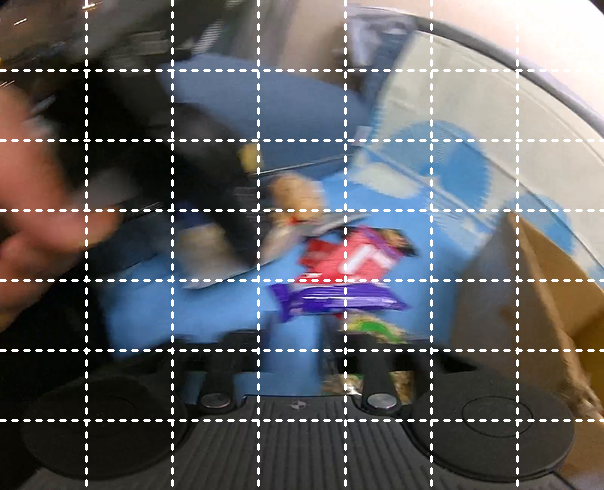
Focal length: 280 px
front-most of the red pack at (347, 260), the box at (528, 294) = the box
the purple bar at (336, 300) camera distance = 228 mm
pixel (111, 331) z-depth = 165 mm
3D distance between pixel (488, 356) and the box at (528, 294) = 55 mm
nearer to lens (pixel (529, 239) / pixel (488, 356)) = pixel (488, 356)
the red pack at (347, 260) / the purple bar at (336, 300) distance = 69 mm
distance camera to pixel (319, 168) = 494 mm
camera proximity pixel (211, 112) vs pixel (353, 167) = pixel (211, 112)
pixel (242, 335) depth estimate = 94 mm
